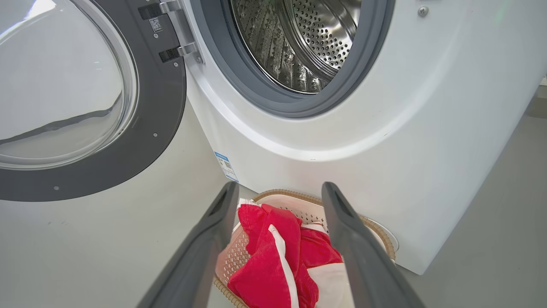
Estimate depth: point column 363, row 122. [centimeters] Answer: roughly 30 cm
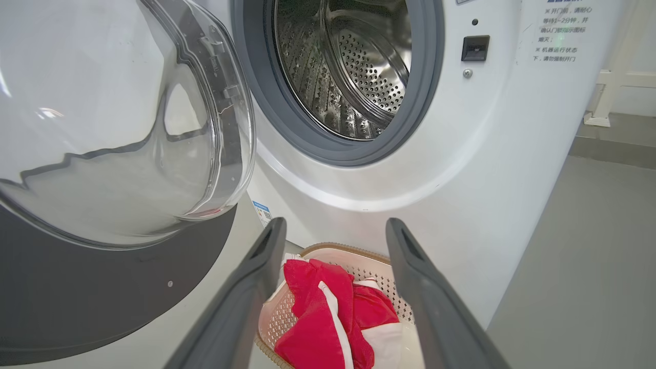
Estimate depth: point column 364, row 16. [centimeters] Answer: roughly 58 cm
